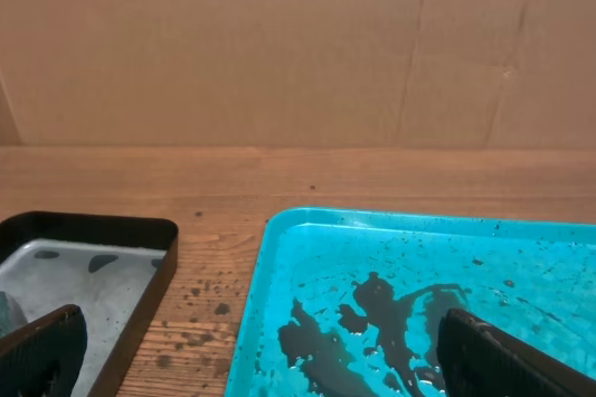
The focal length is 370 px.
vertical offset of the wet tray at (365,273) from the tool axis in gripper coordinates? down: 14.1 cm
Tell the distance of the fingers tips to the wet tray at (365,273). 26.5 cm
